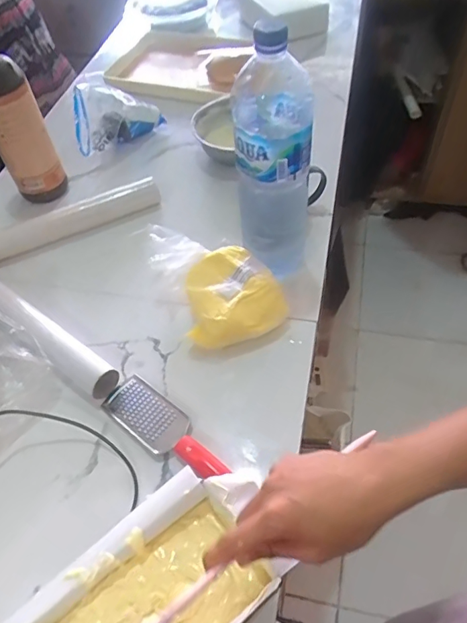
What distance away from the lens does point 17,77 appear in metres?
0.675

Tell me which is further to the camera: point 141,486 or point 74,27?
point 74,27

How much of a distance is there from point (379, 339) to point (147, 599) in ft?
4.061

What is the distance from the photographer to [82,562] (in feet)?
1.340

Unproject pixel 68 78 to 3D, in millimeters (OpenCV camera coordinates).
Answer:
(-398, -560, 1153)

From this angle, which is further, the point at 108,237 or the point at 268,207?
the point at 108,237

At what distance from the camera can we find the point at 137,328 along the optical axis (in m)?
0.638

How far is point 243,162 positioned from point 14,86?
0.380 meters

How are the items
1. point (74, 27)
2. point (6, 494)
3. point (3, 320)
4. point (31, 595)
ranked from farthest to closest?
point (74, 27), point (3, 320), point (6, 494), point (31, 595)

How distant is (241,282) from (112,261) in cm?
31.1

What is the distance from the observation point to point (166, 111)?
1.054 meters

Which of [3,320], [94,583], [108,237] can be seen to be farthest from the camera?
[108,237]

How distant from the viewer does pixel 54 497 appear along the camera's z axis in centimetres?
51.2

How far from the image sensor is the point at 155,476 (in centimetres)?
51.1

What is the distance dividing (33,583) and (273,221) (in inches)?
18.05

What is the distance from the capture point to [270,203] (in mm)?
564

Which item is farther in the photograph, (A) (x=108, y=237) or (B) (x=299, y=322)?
(A) (x=108, y=237)

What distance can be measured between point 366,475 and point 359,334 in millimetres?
1230

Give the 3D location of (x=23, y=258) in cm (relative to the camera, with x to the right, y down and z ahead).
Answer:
(-32.2, -8.2, 73.5)

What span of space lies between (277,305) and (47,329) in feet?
0.956

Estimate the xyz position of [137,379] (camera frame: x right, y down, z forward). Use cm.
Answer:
(-11.9, 8.4, 59.0)

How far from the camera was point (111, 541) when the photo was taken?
0.413 meters

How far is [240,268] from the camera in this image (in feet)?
2.013
